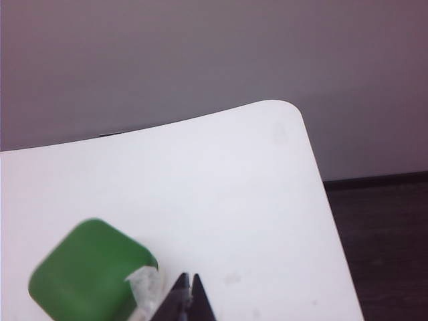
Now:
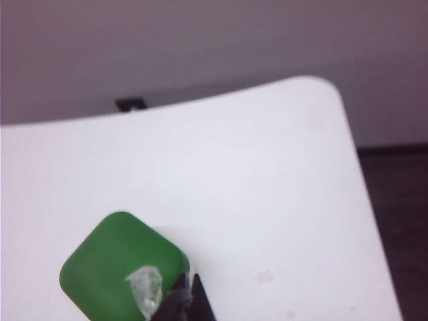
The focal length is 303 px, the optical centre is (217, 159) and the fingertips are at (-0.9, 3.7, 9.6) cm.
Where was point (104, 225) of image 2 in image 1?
[76, 231]
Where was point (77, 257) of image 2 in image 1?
[48, 263]
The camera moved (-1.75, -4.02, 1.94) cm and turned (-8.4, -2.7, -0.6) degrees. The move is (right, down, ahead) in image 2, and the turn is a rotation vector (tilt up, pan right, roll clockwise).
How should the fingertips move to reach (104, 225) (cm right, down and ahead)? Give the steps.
Match in image 1: (76, 231)
Lens distortion: small
With the camera's turn undone = (76, 231) rotated by (8.4, 2.7, 0.6) degrees = (96, 183)
Parallax in y = 183 - 225 = -42 px
Pixels from centre = 183 - 159 = 24 px
Depth = (focal length * move down - pixels from centre * move ahead) / parallax = (303 * (-4.02) - 24 * 1.94) / (-42) = (-1218.06 - 46.56) / (-42) = -1264.62 / (-42) = 30.1 cm
Right of the camera = (x - centre x) * depth / focal length = (104 - 217) * 30.1 / 303 = -11.2 cm
Down from the camera = (y - centre y) * depth / focal length = (225 - 159) * 30.1 / 303 = 6.6 cm
Offset = (right, down, depth) - fingertips = (-11.2, 6.6, 30.1) - (-0.9, 3.7, 9.6) = (-10.3, 2.9, 20.5) cm
Would closing now pinch that exact spot? no
